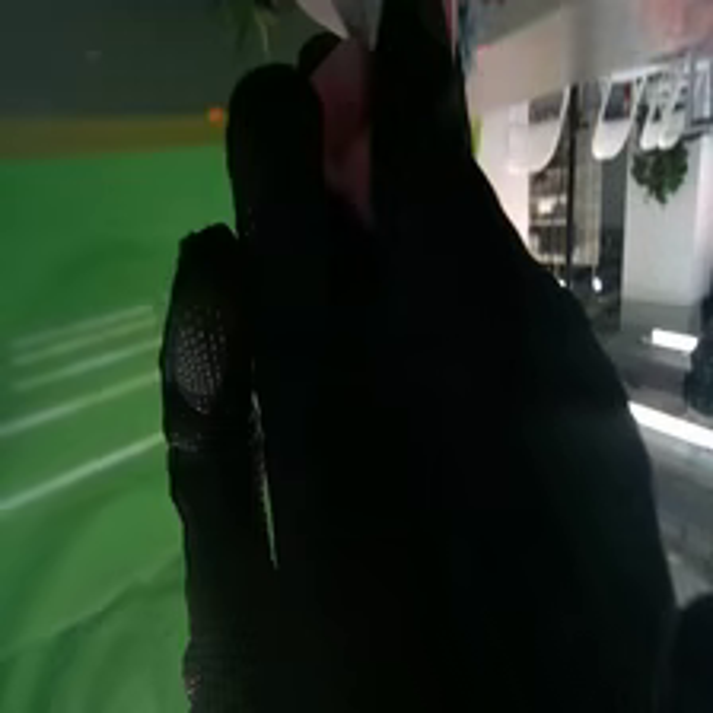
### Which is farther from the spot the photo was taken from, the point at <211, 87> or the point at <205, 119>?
the point at <205, 119>

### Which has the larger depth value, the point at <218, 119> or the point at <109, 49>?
the point at <218, 119>

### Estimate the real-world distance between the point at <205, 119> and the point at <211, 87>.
around 1.8 inches

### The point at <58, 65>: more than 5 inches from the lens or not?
yep

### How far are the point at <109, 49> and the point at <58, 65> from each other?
around 1.0 inches

